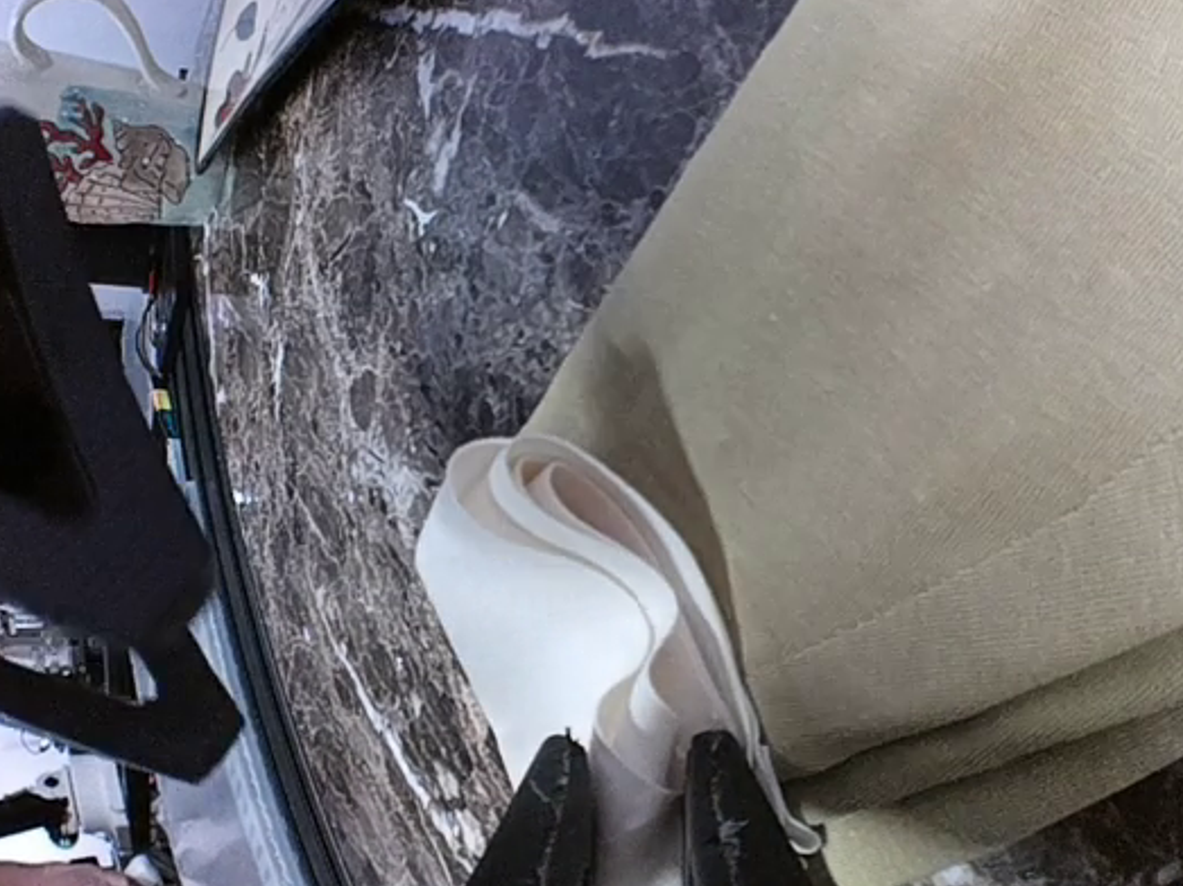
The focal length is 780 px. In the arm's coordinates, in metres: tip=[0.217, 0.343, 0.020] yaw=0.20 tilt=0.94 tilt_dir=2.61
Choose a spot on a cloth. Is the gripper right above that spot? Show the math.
Cloth: at (980, 355)
Spot straight below the gripper: (678, 789)
Gap right in the picture ≈ 0.045 m
Gap up in the picture ≈ 0.054 m
Picture right, in the arm's axes = (cos(yaw), sin(yaw)) = (cos(0.20), sin(0.20)) = (0.980, 0.199)
Picture up, in the arm's axes = (-sin(yaw), cos(yaw)) = (-0.199, 0.980)
Move = gap right · picture right + gap up · picture up = 0.045 · (0.980, 0.199) + 0.054 · (-0.199, 0.980) = (0.033, 0.062) m
Target = tip + move = (0.217, 0.343) + (0.033, 0.062) = (0.250, 0.405) m
Distance to move = √(0.033² + 0.062²) = 0.070 m
Lined up (within 0.02 m)? 0.070 ≥ 0.02, so no
